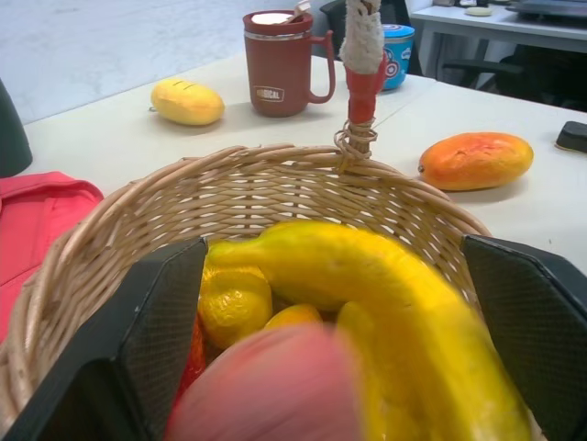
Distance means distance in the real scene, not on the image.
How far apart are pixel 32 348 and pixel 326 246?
12.4 centimetres

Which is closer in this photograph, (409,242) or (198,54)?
(409,242)

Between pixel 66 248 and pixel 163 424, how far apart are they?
0.355 feet

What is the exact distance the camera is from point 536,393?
2.88 inches

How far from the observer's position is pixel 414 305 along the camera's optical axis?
133 mm

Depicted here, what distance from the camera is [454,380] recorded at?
10.1cm

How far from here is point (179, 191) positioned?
21.7 centimetres

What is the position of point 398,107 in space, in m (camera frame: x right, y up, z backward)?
(0.154, 0.168, -0.524)

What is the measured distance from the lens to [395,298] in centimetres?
14.3

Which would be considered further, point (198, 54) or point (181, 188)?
point (198, 54)

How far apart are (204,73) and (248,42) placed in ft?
0.77

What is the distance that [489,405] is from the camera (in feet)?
0.30

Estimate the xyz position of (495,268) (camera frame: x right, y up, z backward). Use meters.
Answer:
(0.049, -0.011, -0.086)

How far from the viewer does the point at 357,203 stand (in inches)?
9.16

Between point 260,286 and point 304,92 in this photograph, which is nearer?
point 260,286

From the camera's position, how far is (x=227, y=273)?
0.652ft

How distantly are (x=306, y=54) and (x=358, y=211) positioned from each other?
1.054 ft

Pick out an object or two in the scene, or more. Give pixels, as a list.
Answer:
- pink-red peach (267, 387)
